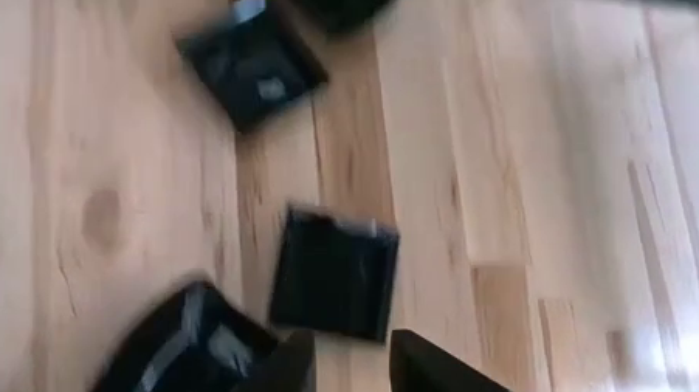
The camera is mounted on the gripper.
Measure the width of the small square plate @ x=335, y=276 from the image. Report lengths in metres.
About 0.060 metres.

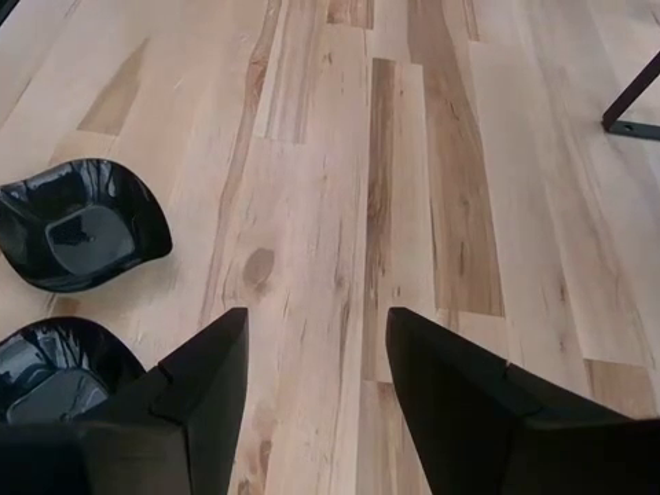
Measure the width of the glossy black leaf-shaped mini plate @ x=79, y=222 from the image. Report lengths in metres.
About 0.086 metres.

